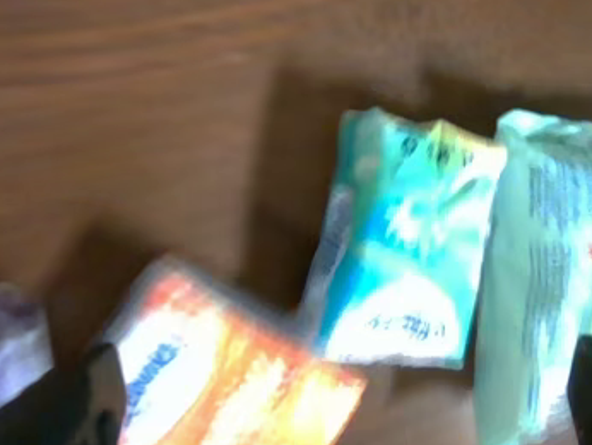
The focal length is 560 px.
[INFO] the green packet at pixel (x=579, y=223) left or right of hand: right
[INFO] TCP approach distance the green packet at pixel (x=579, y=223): 8.0 cm
